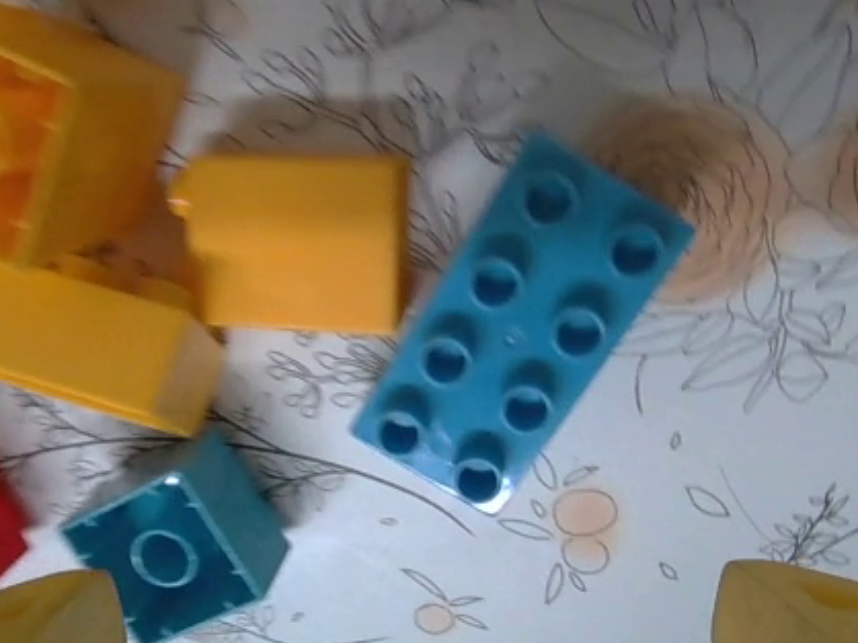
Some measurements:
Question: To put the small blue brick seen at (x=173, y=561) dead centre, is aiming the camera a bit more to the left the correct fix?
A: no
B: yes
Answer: B

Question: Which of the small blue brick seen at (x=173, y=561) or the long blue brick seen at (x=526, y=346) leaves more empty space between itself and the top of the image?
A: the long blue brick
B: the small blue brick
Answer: B

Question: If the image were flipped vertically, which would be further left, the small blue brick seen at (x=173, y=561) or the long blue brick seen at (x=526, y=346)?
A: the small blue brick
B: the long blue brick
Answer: A

